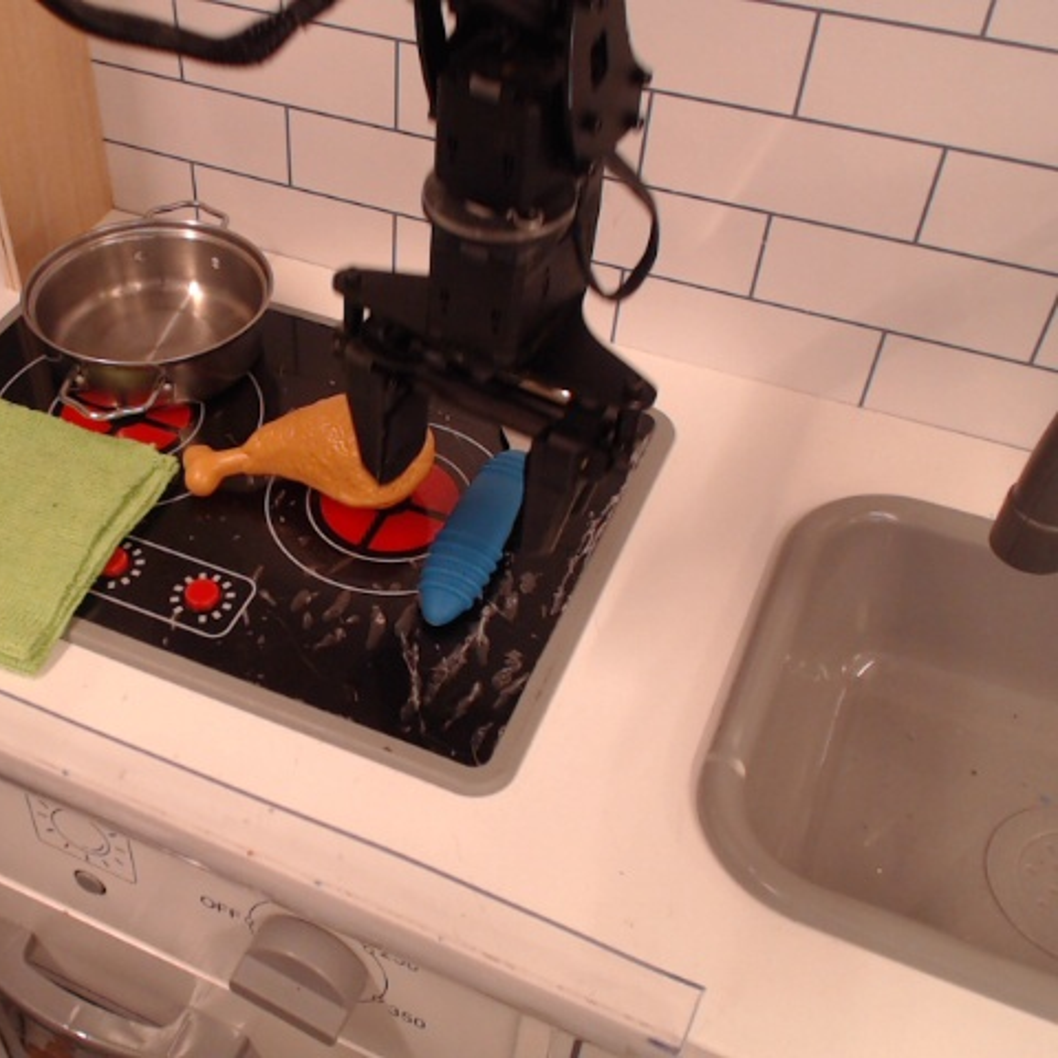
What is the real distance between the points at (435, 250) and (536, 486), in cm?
7.5
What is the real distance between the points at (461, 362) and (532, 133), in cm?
7.4
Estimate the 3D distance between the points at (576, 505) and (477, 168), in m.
0.12
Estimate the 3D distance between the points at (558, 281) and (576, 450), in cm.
4.7
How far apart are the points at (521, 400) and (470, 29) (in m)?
0.10
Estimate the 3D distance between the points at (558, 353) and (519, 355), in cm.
1.2
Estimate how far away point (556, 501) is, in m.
0.39
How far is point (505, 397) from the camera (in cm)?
38.9
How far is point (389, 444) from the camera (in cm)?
42.2
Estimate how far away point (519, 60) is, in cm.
32.8
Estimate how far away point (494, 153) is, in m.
0.33
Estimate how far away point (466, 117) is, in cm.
32.7
